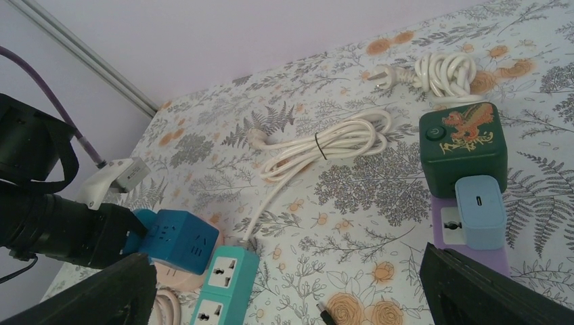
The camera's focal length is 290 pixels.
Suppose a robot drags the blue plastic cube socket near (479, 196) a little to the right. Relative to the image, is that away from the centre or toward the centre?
Away from the centre.
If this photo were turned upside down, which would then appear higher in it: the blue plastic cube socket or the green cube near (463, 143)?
The blue plastic cube socket.
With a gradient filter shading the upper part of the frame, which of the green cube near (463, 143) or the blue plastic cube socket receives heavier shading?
The green cube.
